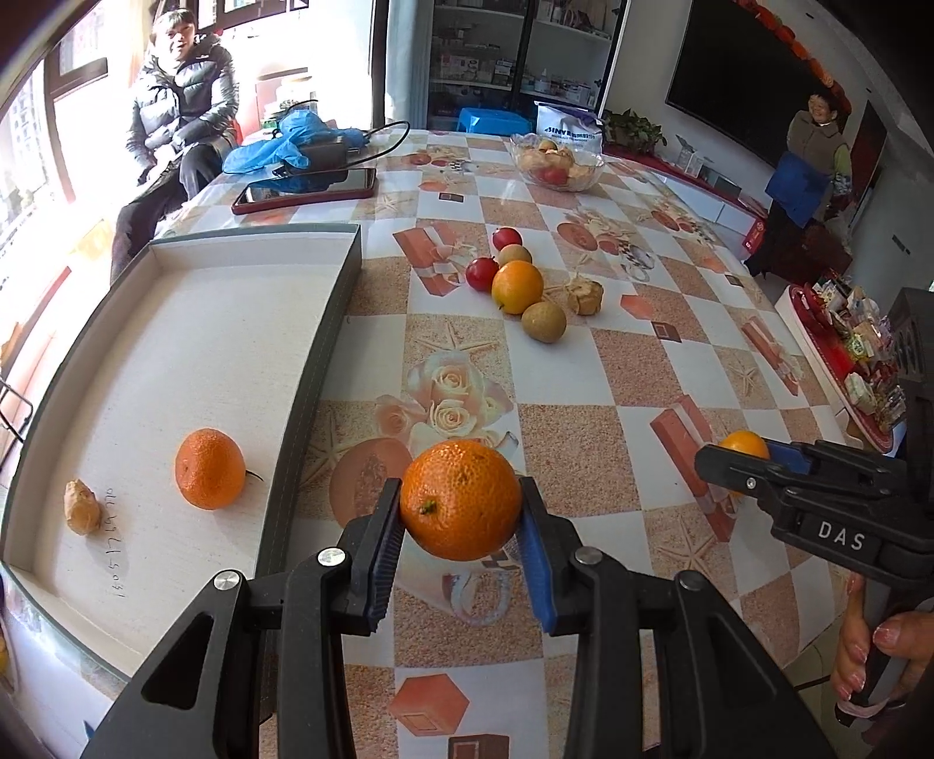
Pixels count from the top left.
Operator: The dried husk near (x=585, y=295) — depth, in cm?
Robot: 22.8
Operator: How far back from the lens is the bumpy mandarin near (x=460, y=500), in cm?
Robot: 9.5
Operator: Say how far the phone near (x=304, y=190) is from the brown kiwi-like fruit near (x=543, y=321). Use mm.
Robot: 299
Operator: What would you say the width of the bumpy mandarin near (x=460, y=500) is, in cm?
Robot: 3.6
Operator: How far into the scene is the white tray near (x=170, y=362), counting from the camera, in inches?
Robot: 7.1
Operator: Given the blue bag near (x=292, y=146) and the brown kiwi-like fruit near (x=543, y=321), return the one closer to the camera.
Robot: brown kiwi-like fruit
